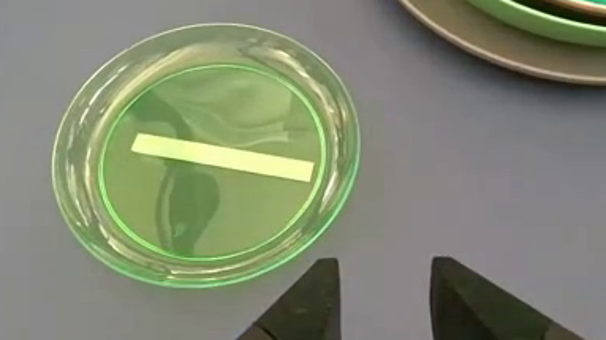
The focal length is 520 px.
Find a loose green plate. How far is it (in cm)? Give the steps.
Position in the image: (208, 155)
Edge pixels: (53, 155), (358, 155)
Span in the image = 358 - 53 = 305 px
Real span ≈ 16.4 cm
Depth = focal length * real span / span in the image = 520 * 16.4 / 305 = 28.0 cm
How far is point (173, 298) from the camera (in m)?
0.243
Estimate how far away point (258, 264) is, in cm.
24.8
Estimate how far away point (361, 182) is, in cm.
26.9
